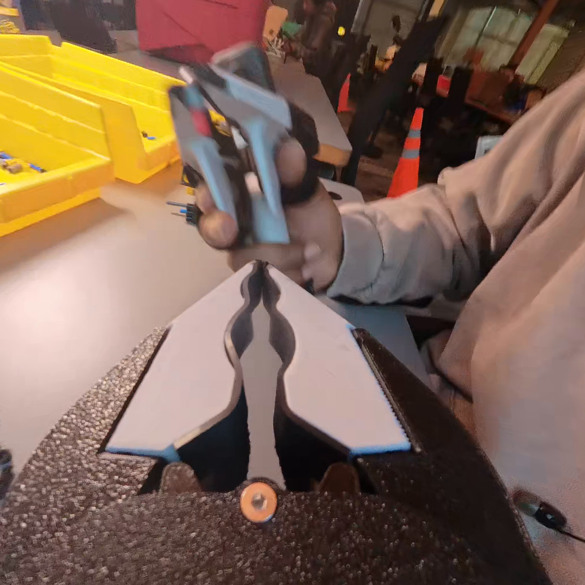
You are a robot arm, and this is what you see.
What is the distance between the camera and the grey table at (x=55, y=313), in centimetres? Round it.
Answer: 24 cm
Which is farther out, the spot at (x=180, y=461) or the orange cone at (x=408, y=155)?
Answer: the orange cone at (x=408, y=155)
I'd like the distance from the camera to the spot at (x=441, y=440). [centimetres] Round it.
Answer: 7 cm
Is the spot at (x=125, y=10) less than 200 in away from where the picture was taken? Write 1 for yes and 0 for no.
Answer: 1
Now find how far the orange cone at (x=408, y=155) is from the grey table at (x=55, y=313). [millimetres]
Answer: 2478 mm
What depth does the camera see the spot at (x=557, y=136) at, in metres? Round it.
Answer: 0.29 m
